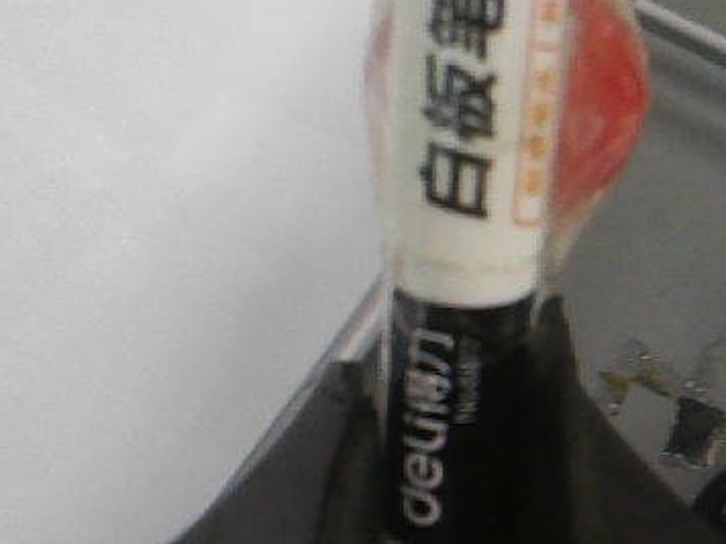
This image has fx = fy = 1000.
Measured from the camera, the farther of the surface at [149, 251] and the surface at [457, 394] is the surface at [149, 251].
From the camera's viewpoint, the closer of the surface at [235, 233] and the surface at [400, 437] is the surface at [400, 437].
Seen from the camera, of the surface at [502, 504] and the surface at [206, 294] the further one is the surface at [206, 294].
